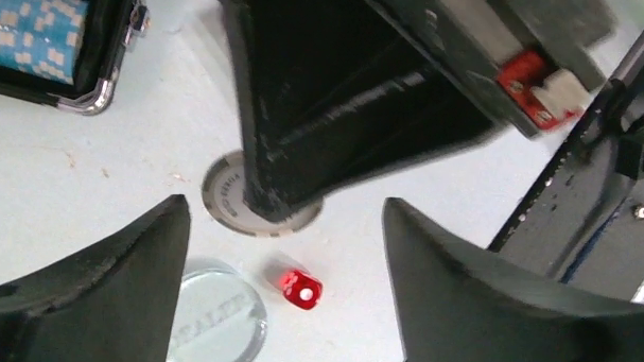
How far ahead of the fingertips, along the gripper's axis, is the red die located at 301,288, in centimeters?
Around 2.4cm to go.
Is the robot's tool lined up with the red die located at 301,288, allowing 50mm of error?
No
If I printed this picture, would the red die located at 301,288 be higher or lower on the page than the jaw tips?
In the picture, the red die located at 301,288 appears lower than the jaw tips.
